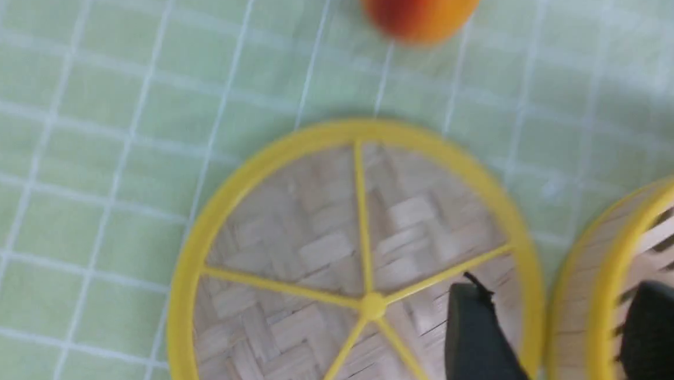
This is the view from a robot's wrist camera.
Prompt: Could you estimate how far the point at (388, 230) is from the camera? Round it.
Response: Roughly 0.35 metres.

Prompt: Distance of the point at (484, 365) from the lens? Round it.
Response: Depth: 0.09 metres.

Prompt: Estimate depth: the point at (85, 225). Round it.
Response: Close to 0.34 metres.

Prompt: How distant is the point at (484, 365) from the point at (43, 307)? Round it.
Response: My estimate is 0.32 metres.

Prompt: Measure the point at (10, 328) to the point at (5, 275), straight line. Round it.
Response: Best guess: 0.03 metres.

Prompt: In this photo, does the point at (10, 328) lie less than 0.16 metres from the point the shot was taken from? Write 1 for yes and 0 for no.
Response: 0

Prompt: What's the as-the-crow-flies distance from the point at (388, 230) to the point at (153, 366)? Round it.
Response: Around 0.17 metres, point to point.

